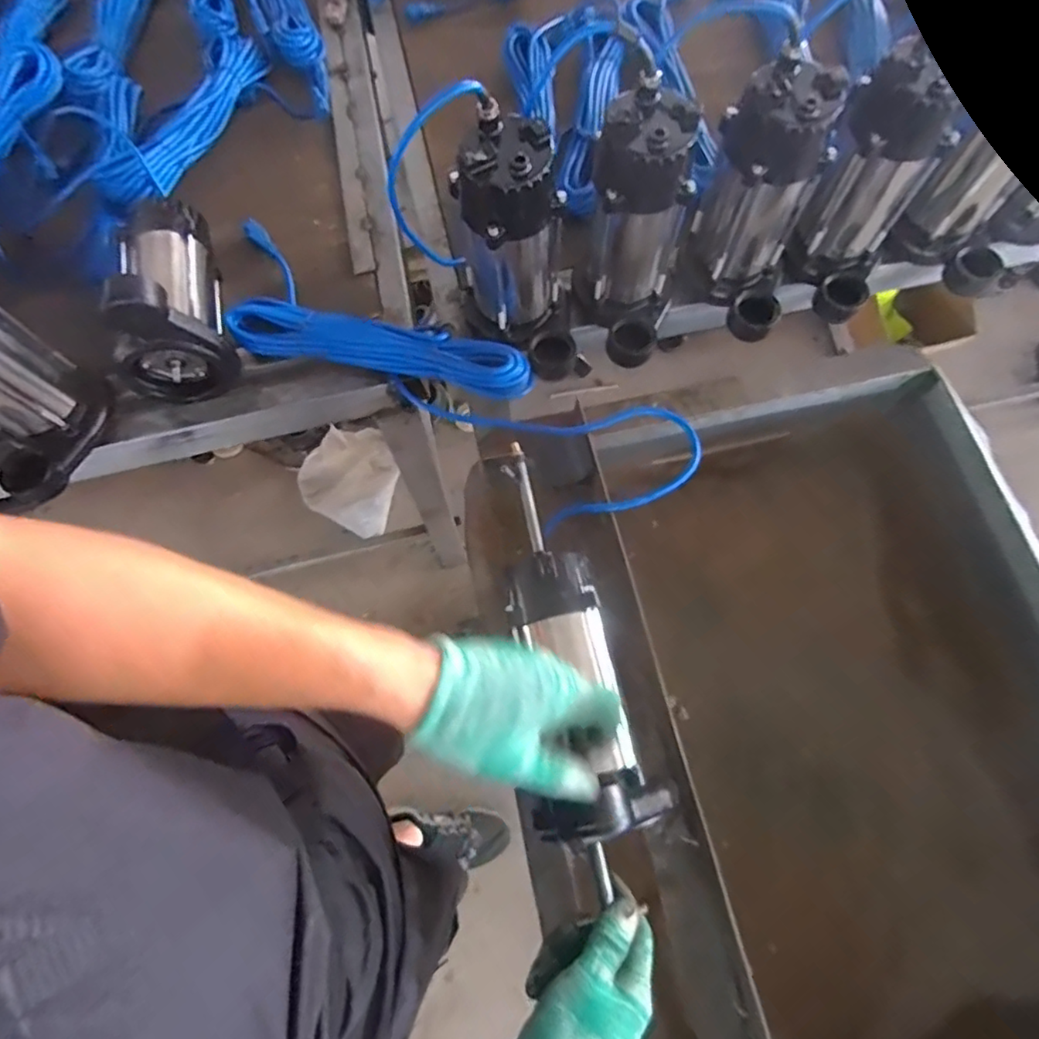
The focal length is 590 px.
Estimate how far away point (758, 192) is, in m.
0.564
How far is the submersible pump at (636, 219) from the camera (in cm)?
60.8
